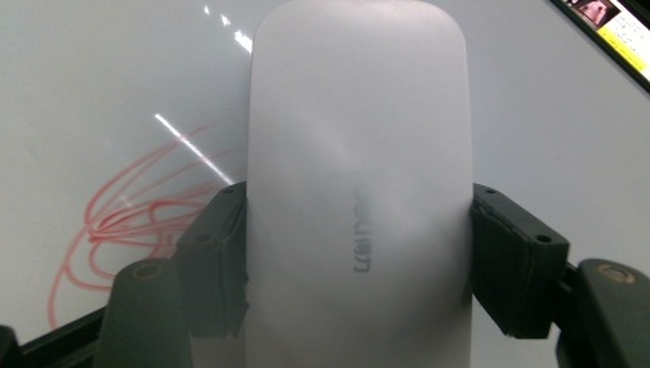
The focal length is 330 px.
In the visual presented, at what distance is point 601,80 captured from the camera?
0.123 meters

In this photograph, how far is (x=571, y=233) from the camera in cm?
12.7

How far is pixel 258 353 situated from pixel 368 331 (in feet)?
0.094

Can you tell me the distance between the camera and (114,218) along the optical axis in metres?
0.115

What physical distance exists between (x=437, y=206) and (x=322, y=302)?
39 millimetres

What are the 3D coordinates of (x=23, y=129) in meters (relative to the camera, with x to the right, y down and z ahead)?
(-0.105, -0.019, 0.115)

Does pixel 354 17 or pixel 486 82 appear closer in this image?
pixel 354 17

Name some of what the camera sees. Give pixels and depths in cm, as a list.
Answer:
- white eraser (356, 154): 8.6 cm
- whiteboard (115, 69): 11.7 cm

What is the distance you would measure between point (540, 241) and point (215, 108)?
103 mm

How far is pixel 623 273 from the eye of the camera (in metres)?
0.061

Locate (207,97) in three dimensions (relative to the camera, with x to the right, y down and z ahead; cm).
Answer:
(-4.1, -3.0, 11.7)

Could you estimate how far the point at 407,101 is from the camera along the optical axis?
3.48 inches

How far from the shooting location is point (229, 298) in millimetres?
72

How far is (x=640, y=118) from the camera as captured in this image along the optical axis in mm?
123

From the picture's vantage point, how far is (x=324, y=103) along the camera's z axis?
8.7cm

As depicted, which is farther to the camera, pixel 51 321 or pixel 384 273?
pixel 51 321

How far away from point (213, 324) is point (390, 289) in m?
0.043

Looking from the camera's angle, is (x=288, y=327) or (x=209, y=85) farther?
(x=209, y=85)
